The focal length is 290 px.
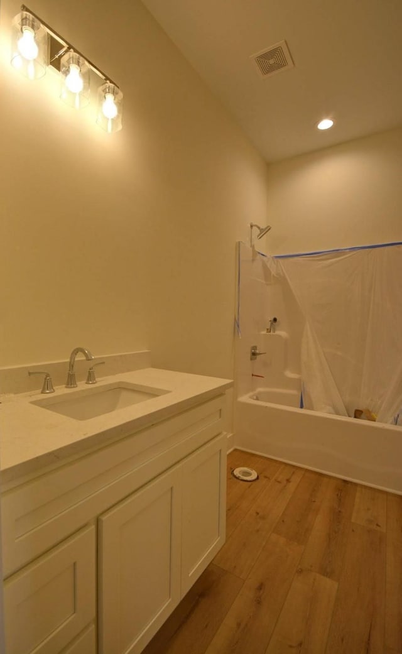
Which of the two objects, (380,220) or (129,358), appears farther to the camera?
(380,220)

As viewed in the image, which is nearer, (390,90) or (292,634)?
(292,634)

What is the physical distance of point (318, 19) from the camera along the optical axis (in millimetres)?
1584

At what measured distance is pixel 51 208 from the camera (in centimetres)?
113

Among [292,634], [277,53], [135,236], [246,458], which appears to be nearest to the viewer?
[292,634]

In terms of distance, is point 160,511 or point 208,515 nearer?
point 160,511

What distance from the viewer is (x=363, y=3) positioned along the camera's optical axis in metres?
1.50

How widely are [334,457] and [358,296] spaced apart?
1346mm

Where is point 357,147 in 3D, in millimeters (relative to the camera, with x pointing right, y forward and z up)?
(1430, 2633, 1640)

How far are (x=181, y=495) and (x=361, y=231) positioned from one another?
265 centimetres

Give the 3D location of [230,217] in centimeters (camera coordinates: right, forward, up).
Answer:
(25, 237, 91)

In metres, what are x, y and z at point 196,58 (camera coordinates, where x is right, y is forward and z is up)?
(-0.03, 1.84, 1.72)

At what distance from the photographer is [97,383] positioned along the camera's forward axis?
121cm

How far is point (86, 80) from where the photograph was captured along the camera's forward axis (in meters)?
1.16

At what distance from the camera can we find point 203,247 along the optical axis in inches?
80.4

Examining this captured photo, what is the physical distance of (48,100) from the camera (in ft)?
3.62

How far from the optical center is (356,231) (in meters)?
2.63

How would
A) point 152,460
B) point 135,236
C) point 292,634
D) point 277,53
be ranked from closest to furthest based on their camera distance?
point 152,460
point 292,634
point 135,236
point 277,53

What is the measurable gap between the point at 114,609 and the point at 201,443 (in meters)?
0.52

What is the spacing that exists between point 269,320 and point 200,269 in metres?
1.30

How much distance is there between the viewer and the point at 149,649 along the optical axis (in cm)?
100

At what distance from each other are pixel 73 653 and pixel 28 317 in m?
0.96

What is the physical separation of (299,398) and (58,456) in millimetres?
2446
